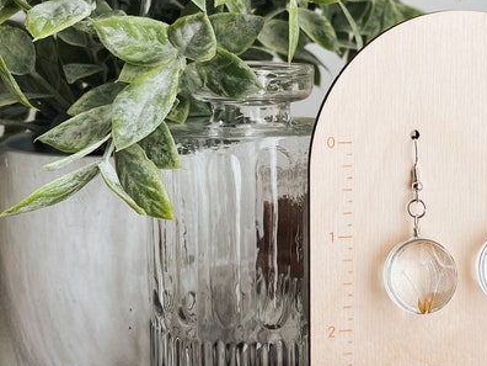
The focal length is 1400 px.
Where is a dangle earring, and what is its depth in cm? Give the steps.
Location: (419, 260)
Edge pixels: (415, 130), (422, 312)
Apparent span = √((422 − 415)² + (312 − 130)²) = 182 px
Real span ≈ 5.1 cm
Depth = focal length × real span ÷ apparent span = 1400 × 5.1 ÷ 182 = 39.2 cm
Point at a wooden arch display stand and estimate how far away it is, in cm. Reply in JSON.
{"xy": [469, 345], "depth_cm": 40.5}
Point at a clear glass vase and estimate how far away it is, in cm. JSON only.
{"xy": [242, 263], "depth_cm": 42.0}
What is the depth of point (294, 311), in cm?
42.6
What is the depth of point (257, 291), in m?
0.420
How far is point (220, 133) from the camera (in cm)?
41.9
